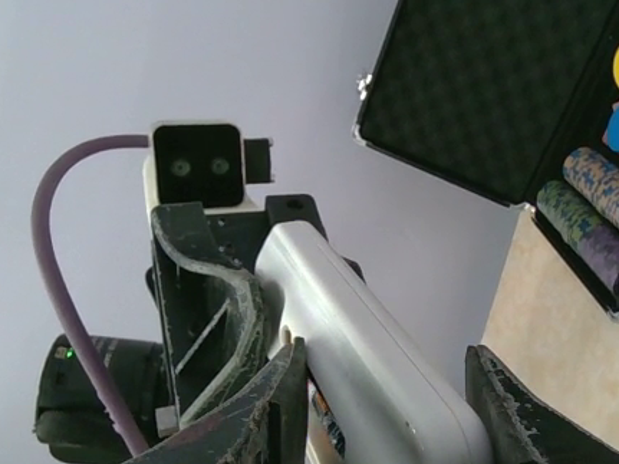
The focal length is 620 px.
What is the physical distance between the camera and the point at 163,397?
0.312 metres

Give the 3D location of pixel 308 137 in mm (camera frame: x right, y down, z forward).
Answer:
(1, -109, 741)

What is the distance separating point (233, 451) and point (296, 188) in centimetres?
66.8

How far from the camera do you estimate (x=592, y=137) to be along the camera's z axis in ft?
1.887

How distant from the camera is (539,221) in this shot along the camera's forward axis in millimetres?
613

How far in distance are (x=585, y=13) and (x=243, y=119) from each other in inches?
14.95

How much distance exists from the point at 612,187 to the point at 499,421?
465 millimetres

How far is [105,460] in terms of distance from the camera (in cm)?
32.8

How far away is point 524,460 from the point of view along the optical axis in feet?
0.252

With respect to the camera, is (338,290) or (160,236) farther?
(160,236)

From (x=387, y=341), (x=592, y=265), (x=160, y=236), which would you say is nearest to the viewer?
(x=387, y=341)

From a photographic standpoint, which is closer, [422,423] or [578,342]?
[422,423]

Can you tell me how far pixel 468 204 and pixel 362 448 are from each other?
27.14 inches

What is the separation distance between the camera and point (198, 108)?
72.2 centimetres

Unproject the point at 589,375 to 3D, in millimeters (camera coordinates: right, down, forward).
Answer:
(256, 131, 530)

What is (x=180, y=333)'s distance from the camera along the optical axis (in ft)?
0.805

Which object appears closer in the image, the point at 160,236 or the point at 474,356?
the point at 474,356

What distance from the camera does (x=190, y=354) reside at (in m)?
0.229

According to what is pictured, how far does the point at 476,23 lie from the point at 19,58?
465mm

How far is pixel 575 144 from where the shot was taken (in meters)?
0.592

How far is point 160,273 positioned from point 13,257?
0.529 meters

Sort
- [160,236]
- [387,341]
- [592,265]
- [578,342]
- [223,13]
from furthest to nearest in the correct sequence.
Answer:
[223,13]
[578,342]
[592,265]
[160,236]
[387,341]

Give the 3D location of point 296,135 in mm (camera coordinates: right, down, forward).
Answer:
(-12, -110, 739)
